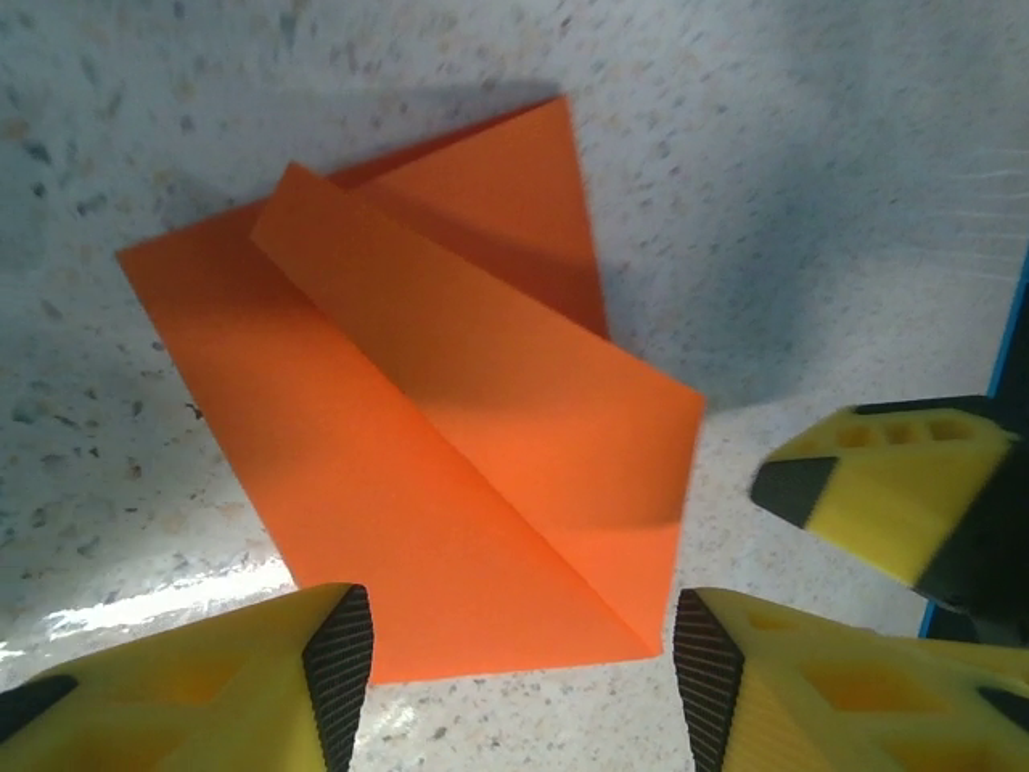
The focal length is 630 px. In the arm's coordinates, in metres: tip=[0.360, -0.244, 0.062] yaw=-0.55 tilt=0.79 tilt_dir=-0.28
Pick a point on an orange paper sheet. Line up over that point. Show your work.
Orange paper sheet: at (356, 417)
Spot straight below the gripper: (363, 509)
Gap right in the picture ≈ 0.000 m
Gap up in the picture ≈ 0.020 m
Picture right, in the arm's axes = (cos(yaw), sin(yaw)) = (cos(-0.55), sin(-0.55)) = (0.853, -0.523)
Picture up, in the arm's axes = (-sin(yaw), cos(yaw)) = (0.523, 0.853)
Move = gap right × picture right + gap up × picture up = 0.000 × (0.853, -0.523) + 0.020 × (0.523, 0.853) = (0.010, 0.017) m
Target = tip + move = (0.360, -0.244) + (0.010, 0.017) = (0.370, -0.227) m
Distance to move = √(0.010² + 0.017²) = 0.01972 m
Lined up to begin with (within 0.02 m)? 0.01972 < 0.02, so yes
